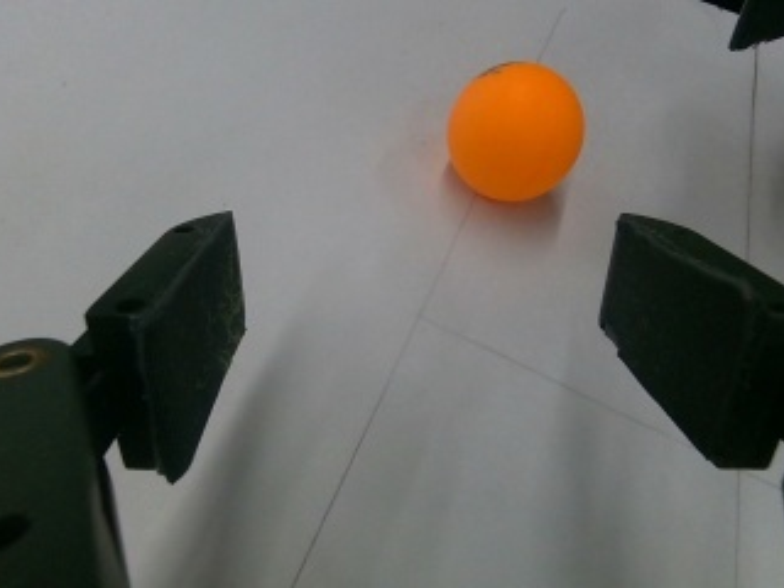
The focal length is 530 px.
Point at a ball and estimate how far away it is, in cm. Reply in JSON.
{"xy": [513, 128], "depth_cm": 14.5}
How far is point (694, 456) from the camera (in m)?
0.137
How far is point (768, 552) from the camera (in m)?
0.127
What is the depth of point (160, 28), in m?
0.190
